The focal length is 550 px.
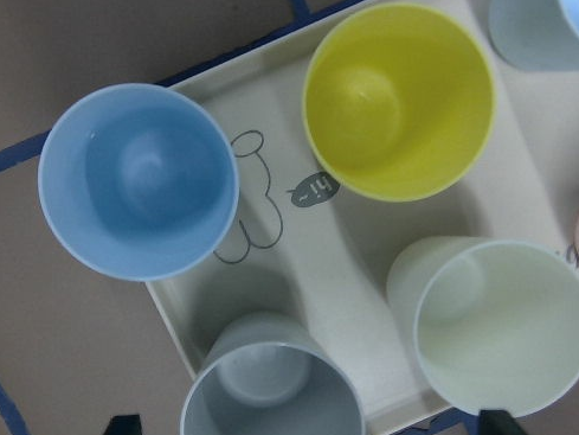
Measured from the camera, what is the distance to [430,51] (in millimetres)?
250

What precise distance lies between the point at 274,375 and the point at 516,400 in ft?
0.406

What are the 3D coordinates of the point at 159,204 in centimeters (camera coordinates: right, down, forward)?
(-7.0, -0.7, 29.4)

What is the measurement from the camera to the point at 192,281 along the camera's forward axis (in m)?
0.307

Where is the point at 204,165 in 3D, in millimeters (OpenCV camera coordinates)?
(-45, -27, 291)

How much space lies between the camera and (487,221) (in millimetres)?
307

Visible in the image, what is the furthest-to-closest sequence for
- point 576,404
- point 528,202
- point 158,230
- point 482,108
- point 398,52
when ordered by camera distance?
point 576,404 → point 528,202 → point 158,230 → point 398,52 → point 482,108

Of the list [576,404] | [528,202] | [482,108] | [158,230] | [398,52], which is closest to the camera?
[482,108]

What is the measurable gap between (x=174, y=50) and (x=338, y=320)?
17.1 centimetres

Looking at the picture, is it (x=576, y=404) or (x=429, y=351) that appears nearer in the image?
(x=429, y=351)

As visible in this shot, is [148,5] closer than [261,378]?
Yes

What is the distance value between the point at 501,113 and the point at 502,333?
115 millimetres

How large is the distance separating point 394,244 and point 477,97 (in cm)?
10.0

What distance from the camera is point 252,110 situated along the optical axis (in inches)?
11.56

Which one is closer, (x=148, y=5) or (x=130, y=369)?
(x=148, y=5)

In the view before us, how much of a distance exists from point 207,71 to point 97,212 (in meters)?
0.091

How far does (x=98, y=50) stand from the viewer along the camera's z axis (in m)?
0.284

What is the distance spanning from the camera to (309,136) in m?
0.222

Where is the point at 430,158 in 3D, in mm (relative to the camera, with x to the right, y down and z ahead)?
(65, -27, 259)

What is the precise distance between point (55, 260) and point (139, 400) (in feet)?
0.304

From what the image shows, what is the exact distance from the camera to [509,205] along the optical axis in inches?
12.07

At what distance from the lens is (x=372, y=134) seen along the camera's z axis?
29.4 centimetres

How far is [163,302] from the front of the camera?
301mm
